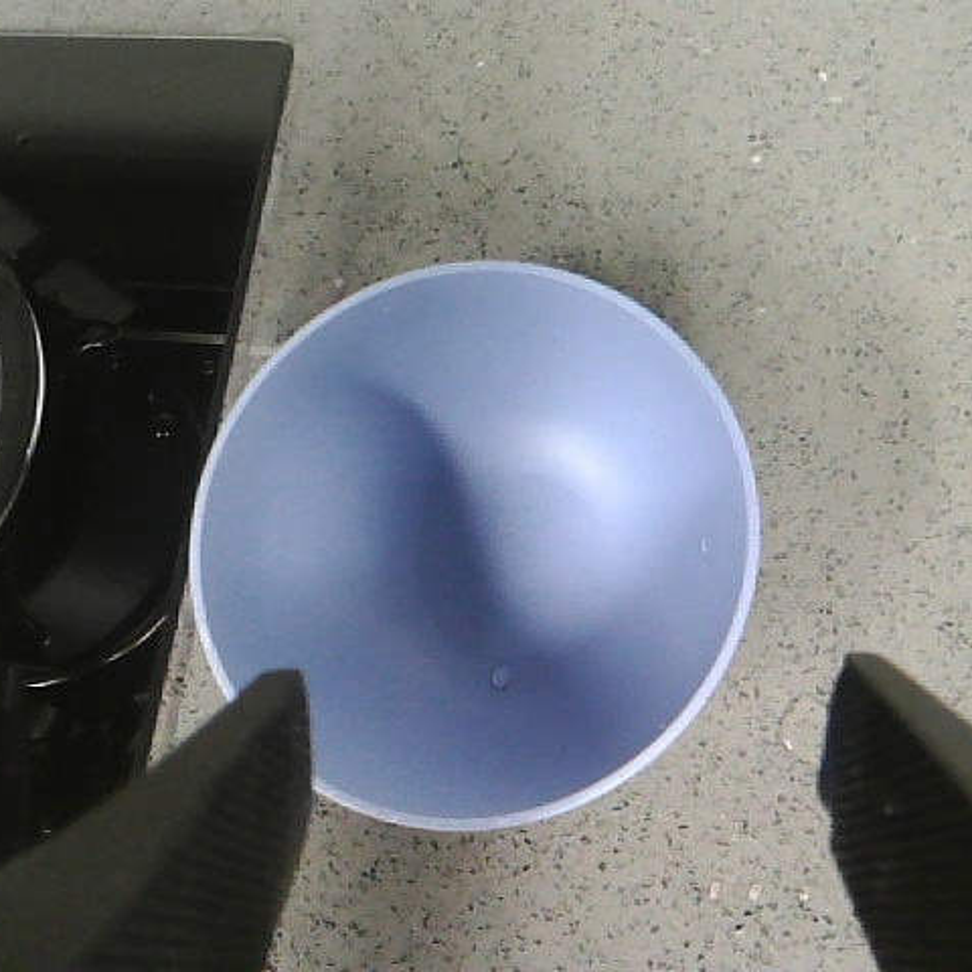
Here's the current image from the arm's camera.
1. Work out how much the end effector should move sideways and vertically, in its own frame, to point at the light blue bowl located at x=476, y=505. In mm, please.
left 30 mm and down 55 mm
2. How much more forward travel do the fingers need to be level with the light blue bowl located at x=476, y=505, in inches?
7.9 in
